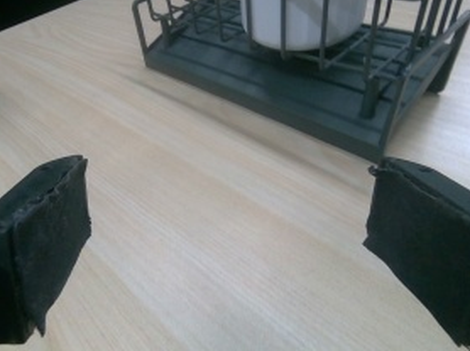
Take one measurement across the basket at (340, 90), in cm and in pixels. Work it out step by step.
True size ~ 24.6 cm
Edges: (144, 54), (457, 54)
Apparent size = 457 - 144 = 313 px
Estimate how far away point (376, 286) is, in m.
0.164
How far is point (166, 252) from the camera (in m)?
0.193
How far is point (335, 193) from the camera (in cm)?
20.7
